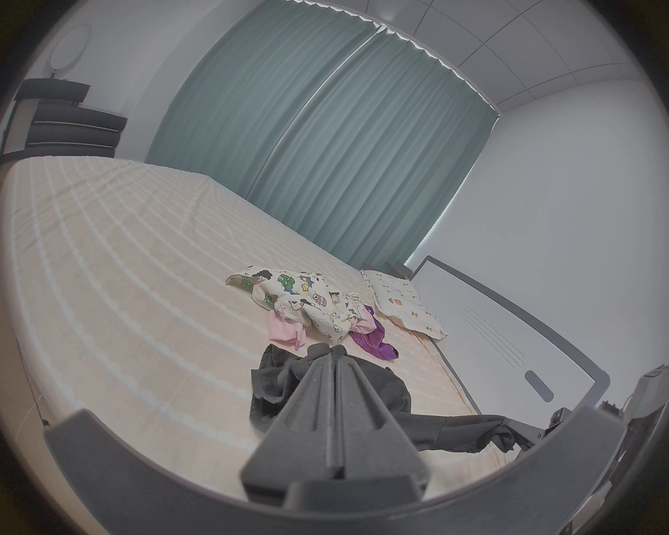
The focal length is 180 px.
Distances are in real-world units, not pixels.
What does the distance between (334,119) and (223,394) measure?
6.412 feet

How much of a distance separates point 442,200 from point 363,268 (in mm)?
1085

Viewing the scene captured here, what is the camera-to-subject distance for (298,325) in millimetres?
391

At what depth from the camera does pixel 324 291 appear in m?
0.513

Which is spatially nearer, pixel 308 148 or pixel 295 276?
pixel 295 276

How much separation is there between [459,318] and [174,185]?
1649 mm

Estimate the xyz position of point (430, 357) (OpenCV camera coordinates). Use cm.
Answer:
(47.9, 44.4, 76.5)

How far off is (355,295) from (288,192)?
4.390 ft

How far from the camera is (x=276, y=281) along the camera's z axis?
44.1 centimetres

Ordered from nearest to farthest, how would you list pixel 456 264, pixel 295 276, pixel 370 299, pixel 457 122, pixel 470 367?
pixel 295 276 → pixel 470 367 → pixel 370 299 → pixel 456 264 → pixel 457 122

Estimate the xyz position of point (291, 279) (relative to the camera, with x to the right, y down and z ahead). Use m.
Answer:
(-0.110, 0.032, 0.472)

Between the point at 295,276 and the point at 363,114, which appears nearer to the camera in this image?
the point at 295,276

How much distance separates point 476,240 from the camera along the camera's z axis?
1.043 meters

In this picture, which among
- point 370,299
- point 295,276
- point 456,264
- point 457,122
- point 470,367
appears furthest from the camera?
point 457,122

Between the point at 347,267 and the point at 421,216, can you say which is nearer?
the point at 347,267

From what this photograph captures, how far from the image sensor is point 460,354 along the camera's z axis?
72.0cm

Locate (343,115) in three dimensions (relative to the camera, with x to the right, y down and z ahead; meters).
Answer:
(0.093, -1.410, 1.361)

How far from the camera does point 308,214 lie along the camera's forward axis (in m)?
1.666

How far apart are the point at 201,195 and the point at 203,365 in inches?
36.59

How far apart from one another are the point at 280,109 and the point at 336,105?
53.4cm

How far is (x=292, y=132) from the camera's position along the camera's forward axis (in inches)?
55.80

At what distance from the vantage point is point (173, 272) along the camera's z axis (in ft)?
1.058

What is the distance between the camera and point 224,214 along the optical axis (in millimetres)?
779
